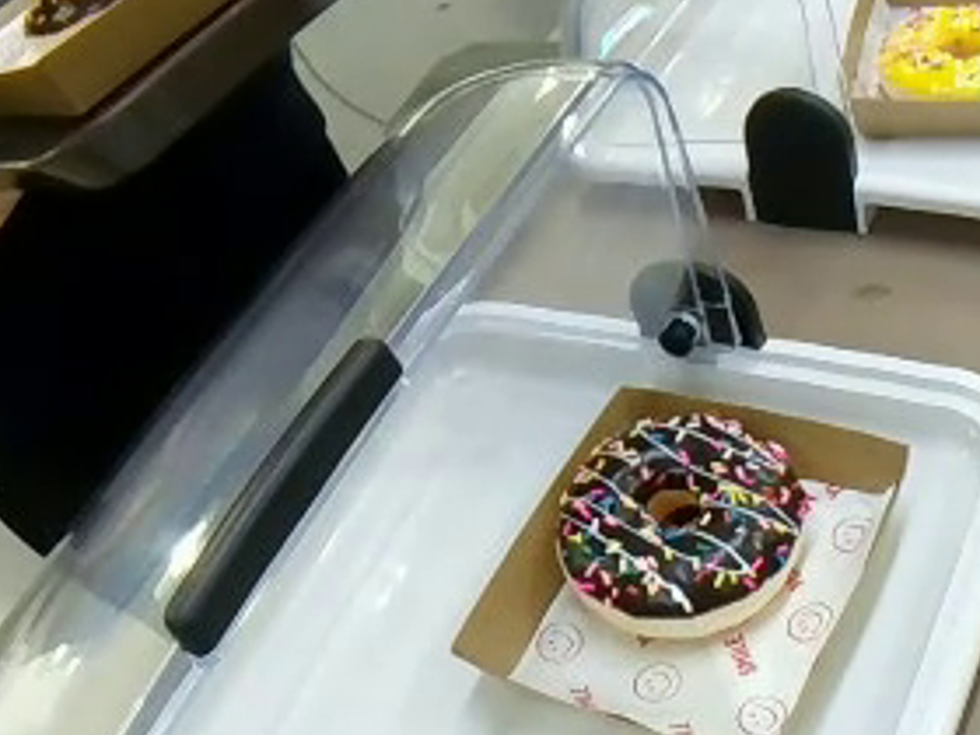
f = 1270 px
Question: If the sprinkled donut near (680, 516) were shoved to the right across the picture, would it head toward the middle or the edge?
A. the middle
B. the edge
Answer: B.

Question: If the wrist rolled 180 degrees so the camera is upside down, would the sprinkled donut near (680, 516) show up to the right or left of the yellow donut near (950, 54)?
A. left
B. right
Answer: B.

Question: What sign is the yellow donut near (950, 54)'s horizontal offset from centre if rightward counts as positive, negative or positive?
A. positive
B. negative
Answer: A.

